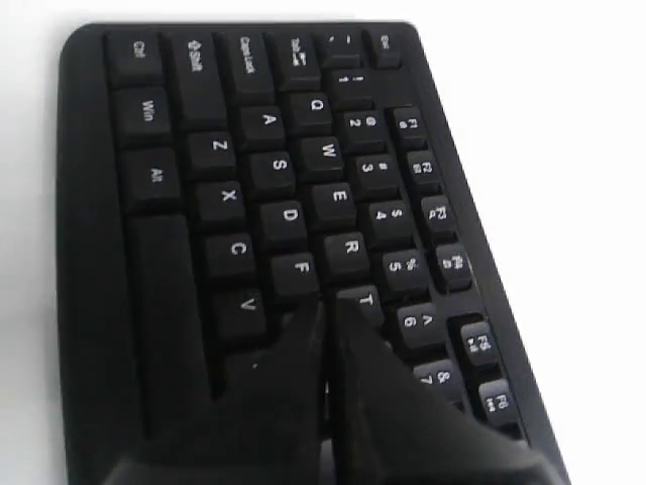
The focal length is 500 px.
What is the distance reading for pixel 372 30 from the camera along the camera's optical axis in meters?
0.208

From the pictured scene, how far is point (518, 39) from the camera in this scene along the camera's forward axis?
0.261 metres

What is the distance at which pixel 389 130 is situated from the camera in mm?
194

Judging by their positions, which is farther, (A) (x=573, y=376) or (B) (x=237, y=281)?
(A) (x=573, y=376)

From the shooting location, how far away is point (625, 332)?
216 millimetres

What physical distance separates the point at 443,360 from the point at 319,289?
1.83 inches

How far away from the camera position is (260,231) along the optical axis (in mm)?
164

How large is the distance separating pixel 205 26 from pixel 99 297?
107 millimetres

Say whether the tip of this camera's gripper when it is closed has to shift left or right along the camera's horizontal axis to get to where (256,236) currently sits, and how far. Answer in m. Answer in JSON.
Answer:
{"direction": "left", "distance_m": 0.023}

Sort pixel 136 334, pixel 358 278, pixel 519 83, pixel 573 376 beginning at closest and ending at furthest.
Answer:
pixel 136 334, pixel 358 278, pixel 573 376, pixel 519 83

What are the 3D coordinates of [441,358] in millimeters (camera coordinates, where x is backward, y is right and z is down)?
(-165, 39, 45)

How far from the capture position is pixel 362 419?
0.216 feet

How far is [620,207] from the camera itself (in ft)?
0.791

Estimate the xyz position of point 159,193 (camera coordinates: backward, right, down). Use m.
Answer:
(-0.160, -0.052, -0.009)

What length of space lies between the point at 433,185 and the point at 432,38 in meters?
0.094

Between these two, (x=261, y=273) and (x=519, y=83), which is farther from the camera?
(x=519, y=83)

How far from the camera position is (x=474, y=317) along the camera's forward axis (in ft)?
0.571

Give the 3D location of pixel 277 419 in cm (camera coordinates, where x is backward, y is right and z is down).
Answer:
(-6.5, -0.6, 2.6)

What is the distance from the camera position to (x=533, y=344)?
0.662 ft

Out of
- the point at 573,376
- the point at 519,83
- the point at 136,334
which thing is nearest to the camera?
the point at 136,334

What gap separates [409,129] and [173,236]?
97 mm

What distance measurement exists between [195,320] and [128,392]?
26mm

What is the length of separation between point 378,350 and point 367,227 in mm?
88

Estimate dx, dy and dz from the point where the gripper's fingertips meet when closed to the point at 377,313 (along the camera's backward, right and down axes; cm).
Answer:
(-4.3, 1.6, -0.4)

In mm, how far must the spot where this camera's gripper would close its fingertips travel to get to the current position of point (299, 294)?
41

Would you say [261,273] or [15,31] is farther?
[15,31]

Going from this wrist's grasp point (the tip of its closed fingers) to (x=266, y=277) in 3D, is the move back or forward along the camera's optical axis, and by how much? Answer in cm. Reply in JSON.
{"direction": "forward", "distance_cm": 3.9}
